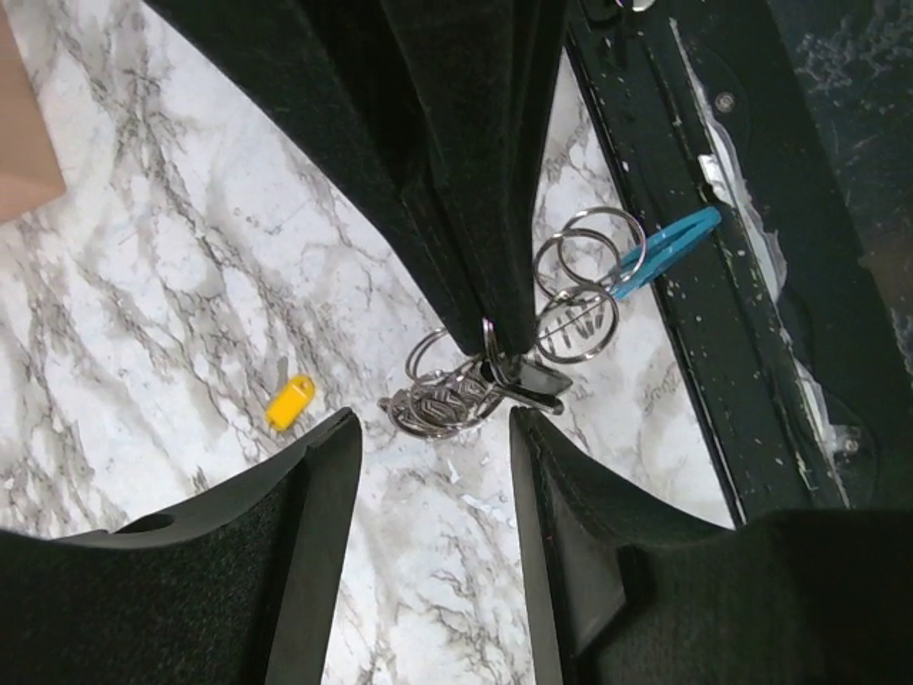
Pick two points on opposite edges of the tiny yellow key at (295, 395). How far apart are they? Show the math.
Physical span ≈ 5.0 cm
Opposite edges: (269, 427), (310, 379)
Span in the image = √((310 - 269)² + (427 - 379)²) = 63 px
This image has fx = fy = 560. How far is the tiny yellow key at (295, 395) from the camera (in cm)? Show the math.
Distance from the camera = focal length · physical span / span in the image = 560 · 5.0 / 63 = 44.4 cm
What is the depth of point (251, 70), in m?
0.07
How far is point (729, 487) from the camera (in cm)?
38.1
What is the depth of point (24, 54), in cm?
46.5
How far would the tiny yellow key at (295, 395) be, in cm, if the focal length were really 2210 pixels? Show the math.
Distance from the camera = focal length · physical span / span in the image = 2210 · 5.0 / 63 = 175.4 cm
